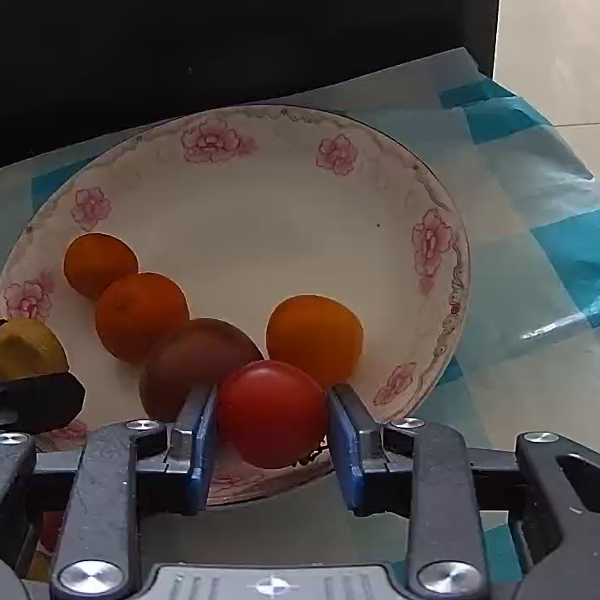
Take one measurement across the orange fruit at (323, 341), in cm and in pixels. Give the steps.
Real size ≈ 3.1 cm
Endpoints: (272, 314), (357, 359)
Apparent size = √((357 − 272)² + (359 − 314)²) = 96 px
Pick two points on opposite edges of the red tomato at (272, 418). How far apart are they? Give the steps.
Real size ≈ 2.5 cm
Endpoints: (272, 361), (272, 467)
Apparent size = 467 − 361 = 106 px
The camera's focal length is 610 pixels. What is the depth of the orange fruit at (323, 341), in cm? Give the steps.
Distance from the camera = focal length × real size ÷ apparent size = 610 × 3.1 ÷ 96 = 19.7 cm
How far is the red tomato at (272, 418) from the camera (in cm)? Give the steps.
Distance from the camera = focal length × real size ÷ apparent size = 610 × 2.5 ÷ 106 = 14.4 cm
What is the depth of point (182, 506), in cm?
9.6
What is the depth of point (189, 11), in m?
0.276
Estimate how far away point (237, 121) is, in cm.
27.2
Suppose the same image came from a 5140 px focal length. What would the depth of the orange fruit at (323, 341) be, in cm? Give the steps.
Distance from the camera = focal length × real size ÷ apparent size = 5140 × 3.1 ÷ 96 = 166.0 cm
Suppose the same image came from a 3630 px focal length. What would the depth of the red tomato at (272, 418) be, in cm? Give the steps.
Distance from the camera = focal length × real size ÷ apparent size = 3630 × 2.5 ÷ 106 = 85.6 cm
